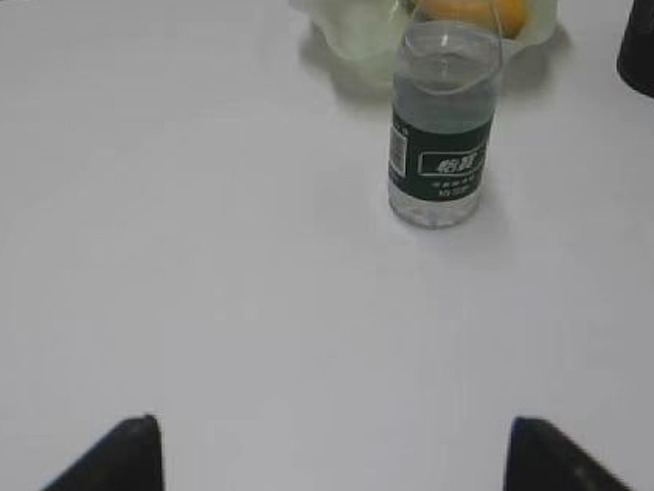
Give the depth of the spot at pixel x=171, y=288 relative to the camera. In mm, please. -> 452
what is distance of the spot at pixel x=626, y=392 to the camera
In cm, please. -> 39.8
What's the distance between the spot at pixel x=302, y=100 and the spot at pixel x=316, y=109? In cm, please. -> 1.5
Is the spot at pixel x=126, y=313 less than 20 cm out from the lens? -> No
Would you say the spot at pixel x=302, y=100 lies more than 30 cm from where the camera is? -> Yes
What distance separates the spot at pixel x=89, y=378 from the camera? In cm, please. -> 41.0
